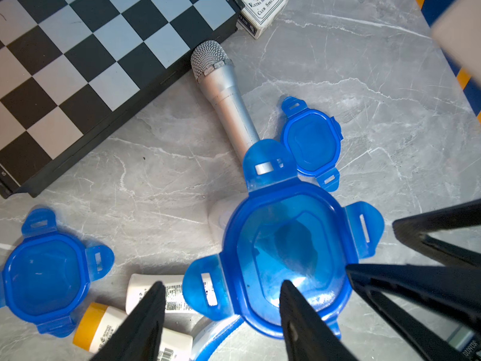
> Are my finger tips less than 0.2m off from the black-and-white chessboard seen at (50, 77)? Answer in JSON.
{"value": false}
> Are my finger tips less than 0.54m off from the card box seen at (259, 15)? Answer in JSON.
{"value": true}
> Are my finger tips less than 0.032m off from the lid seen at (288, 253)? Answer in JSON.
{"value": false}
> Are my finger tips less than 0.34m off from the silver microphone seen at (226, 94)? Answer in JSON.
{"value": true}
